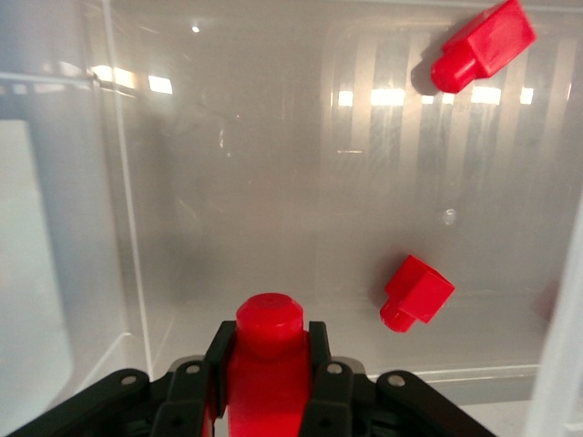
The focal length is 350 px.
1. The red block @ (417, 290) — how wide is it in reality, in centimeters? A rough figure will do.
4
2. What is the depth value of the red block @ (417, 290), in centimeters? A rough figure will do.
27
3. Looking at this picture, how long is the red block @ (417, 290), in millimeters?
59
